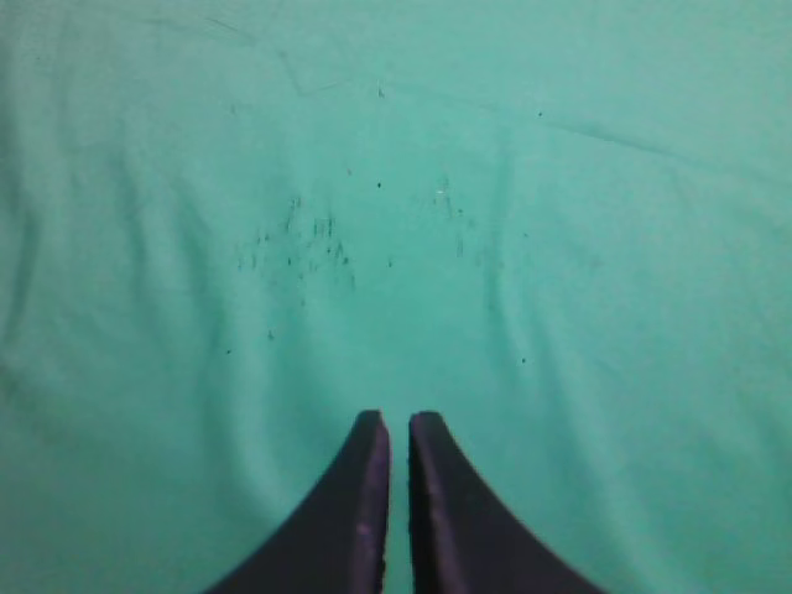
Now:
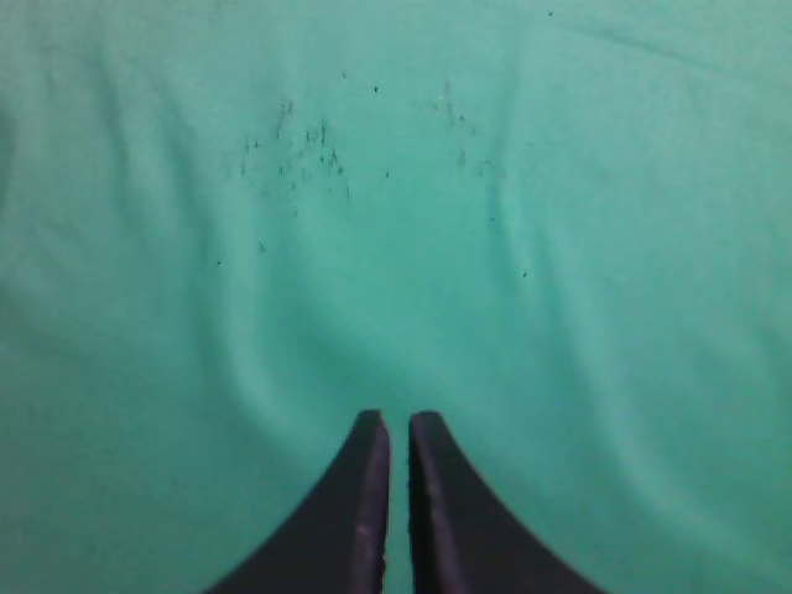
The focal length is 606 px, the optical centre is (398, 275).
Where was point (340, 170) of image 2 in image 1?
[346, 260]
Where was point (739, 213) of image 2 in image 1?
[729, 300]
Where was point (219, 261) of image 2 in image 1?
[229, 350]
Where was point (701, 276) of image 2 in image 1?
[695, 362]
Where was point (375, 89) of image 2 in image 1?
[378, 185]
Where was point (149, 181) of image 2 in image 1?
[164, 273]
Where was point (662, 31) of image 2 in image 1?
[647, 129]
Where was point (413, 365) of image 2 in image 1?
hidden
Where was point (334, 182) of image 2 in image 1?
[340, 272]
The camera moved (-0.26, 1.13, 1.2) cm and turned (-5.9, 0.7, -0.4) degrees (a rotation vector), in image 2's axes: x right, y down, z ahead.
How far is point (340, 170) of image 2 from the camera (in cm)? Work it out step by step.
Same point in image 1: (346, 260)
Lens distortion: small
Without the rotation = (346, 260) rotated by (5.9, -0.7, 0.4) degrees = (338, 197)
Shift in y = 197 − 170 = 27 px
Pixels from centre = 197 − 275 = -78 px
Depth = (focal length × move down − pixels from centre × move ahead) ÷ shift = (606 × 1.13 − (-78) × 1.2) ÷ 27 = (684.78 − (-93.6)) ÷ 27 = 778.38 ÷ 27 = 28.8 cm
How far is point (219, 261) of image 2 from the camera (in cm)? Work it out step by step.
Same point in image 1: (229, 350)
Lens distortion: small
Without the rotation = (229, 350) rotated by (5.9, -0.7, 0.4) degrees = (222, 286)
Shift in y = 286 − 261 = 25 px
Pixels from centre = 286 − 275 = 11 px
Depth = (focal length × move down − pixels from centre × move ahead) ÷ shift = (606 × 1.13 − 11 × 1.2) ÷ 25 = (684.78 − 13.2) ÷ 25 = 671.58 ÷ 25 = 26.9 cm
